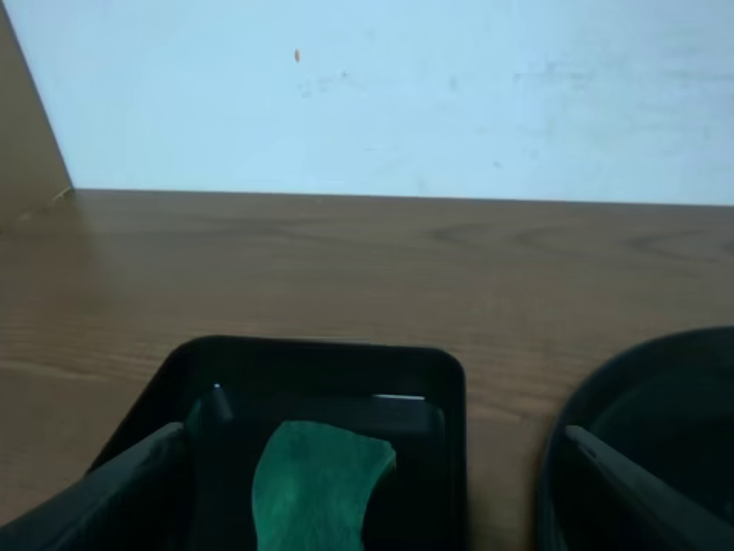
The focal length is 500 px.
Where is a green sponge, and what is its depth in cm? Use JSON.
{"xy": [324, 466], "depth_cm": 25.3}
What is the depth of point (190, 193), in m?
0.663
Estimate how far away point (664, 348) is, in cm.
33.5
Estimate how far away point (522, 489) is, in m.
0.271
